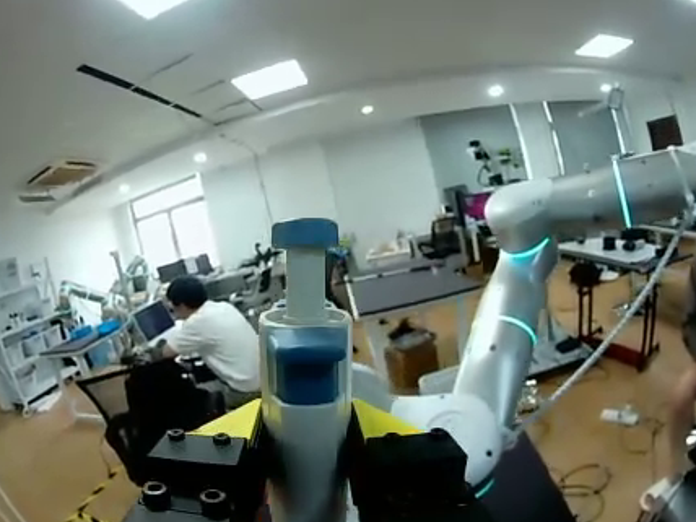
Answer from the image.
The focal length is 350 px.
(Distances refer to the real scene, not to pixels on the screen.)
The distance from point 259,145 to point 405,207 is 7.9 feet.
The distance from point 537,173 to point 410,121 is 7.7 feet.
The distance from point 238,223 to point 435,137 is 11.3 feet.
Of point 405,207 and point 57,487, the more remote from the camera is point 405,207.
